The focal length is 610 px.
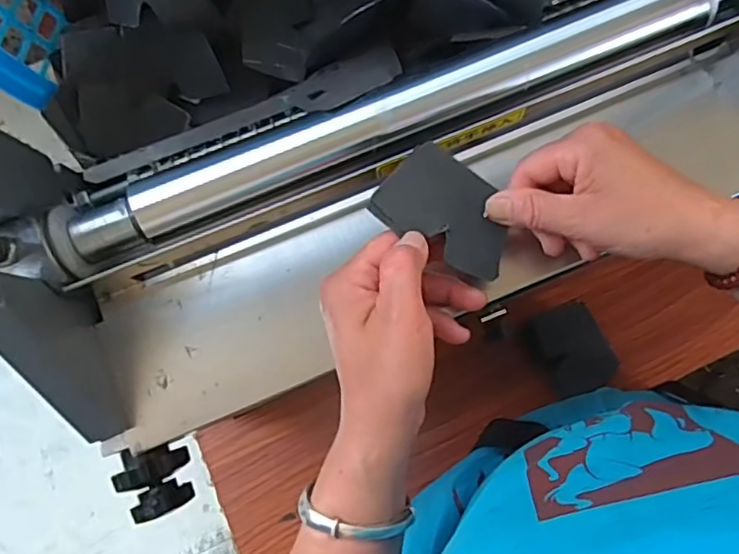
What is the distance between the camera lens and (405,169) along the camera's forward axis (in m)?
0.333

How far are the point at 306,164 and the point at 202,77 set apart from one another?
0.185m

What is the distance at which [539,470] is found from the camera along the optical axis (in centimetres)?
28.6

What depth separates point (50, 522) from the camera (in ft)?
1.907

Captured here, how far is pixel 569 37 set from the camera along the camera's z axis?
365 millimetres

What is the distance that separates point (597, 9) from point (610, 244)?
15.7cm

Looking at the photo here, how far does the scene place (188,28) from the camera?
485 millimetres

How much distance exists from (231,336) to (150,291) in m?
0.060

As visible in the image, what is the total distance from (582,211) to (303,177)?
0.173 meters

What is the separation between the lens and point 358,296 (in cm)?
31.3

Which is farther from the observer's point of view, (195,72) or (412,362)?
(195,72)

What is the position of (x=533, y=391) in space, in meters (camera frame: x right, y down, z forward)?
(0.150, 0.102, 0.540)

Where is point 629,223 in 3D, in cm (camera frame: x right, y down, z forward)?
(13.6, -2.8, 30.5)

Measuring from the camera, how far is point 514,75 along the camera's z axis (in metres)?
0.370

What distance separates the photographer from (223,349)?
0.398 meters

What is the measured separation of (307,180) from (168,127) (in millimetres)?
207

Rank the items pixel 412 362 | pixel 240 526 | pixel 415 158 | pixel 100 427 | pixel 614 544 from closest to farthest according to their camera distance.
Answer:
pixel 614 544
pixel 412 362
pixel 415 158
pixel 100 427
pixel 240 526

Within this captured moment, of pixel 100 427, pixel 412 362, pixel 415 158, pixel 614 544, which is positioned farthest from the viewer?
pixel 100 427

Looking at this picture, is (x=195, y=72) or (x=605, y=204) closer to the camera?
(x=605, y=204)

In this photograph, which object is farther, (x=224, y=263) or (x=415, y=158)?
(x=224, y=263)

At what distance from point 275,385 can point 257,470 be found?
0.216m

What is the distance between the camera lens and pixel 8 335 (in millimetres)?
345

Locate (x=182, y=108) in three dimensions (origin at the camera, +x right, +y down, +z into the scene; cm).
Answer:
(-15.4, -14.4, 53.1)
